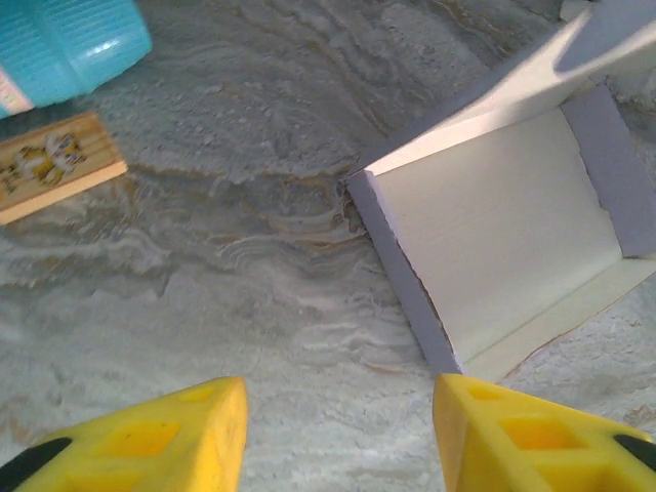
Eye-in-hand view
Q1. Determine whether the bottle at pixel x=62, y=46 or the spot at x=125, y=167 is closer to the camera.
A1. Pretty sure it's the bottle at pixel x=62, y=46.

Q2. is the small block at pixel x=56, y=164 more distant from the lens than the spot at x=391, y=120
Write 1 for yes and 0 for no.
A2. 0

Q3. How distant is the small block at pixel x=56, y=164 from the spot at x=370, y=135 (m)?
A3. I'd say 0.169 m.

Q4. How far is the bottle at pixel x=62, y=46 to the spot at x=182, y=372 (m)?
A4. That's roughly 0.155 m.

Q5. Check whether the distance from the camera to the spot at x=134, y=24 exceeds 0.089 m. Write 1 for yes and 0 for no.
A5. 1

Q6. Which is further into the scene, the spot at x=45, y=192 or the spot at x=370, y=135?
A6. The spot at x=370, y=135 is farther.

Q7. Along the viewing direction, how far away is the spot at x=496, y=378 (m)?
A7. Its depth is about 0.256 m.

